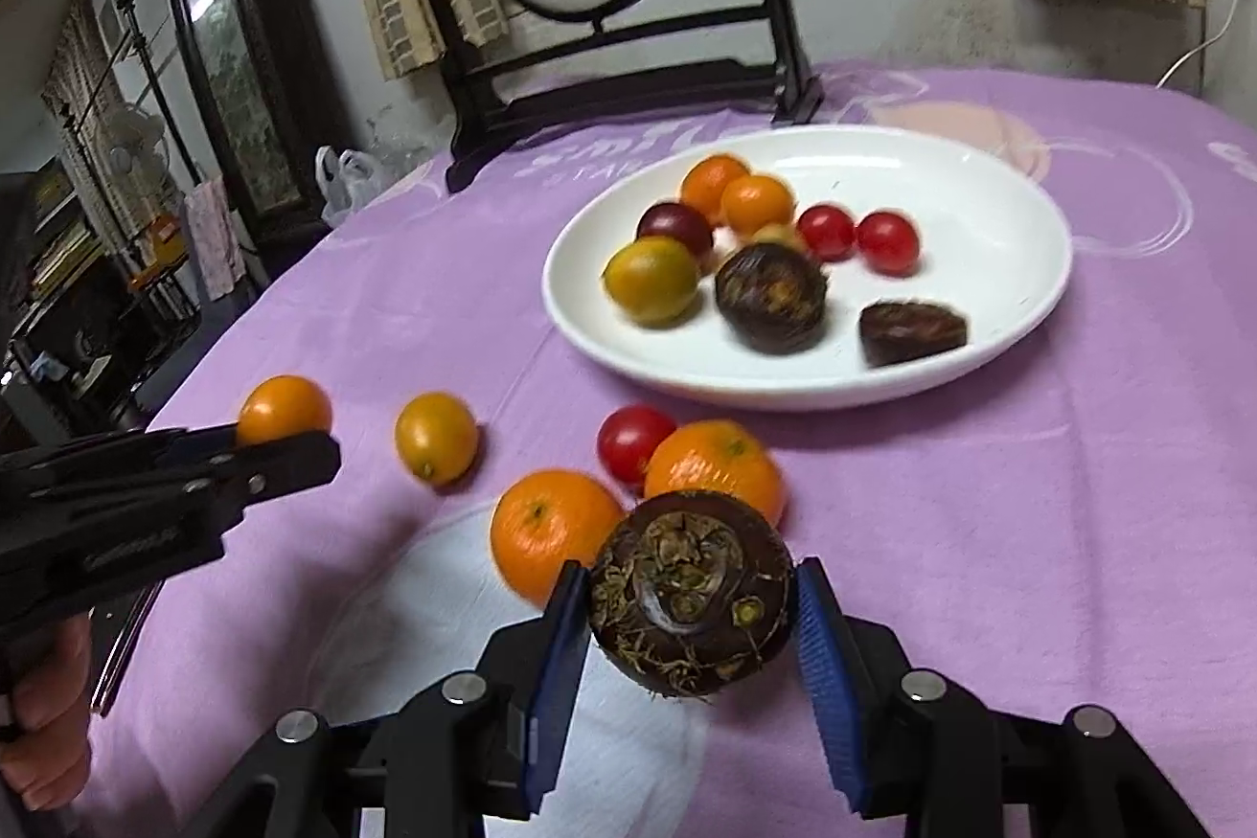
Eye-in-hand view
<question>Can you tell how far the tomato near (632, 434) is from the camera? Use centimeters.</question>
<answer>19.7 cm</answer>
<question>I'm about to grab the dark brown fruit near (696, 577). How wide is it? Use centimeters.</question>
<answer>3.8 cm</answer>
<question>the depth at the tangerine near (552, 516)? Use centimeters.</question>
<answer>16.8 cm</answer>
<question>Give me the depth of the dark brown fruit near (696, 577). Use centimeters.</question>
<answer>10.7 cm</answer>
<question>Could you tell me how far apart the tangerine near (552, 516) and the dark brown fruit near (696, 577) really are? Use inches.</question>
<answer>2.9 in</answer>
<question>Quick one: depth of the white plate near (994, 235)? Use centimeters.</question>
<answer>26.0 cm</answer>
